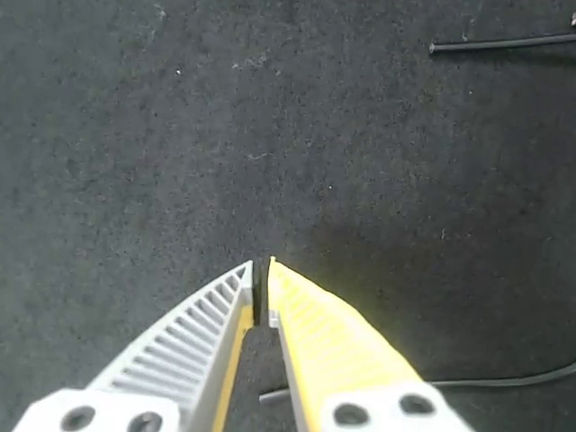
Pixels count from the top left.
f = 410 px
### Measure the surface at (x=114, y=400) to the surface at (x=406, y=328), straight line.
0.117 meters.

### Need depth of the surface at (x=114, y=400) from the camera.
0.073 meters.

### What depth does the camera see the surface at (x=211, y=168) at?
0.163 meters.

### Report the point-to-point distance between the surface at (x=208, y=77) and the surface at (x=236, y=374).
0.118 meters.

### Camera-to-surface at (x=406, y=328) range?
0.159 meters.

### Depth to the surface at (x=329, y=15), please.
0.160 meters.

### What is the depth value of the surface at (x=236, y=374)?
0.162 meters.

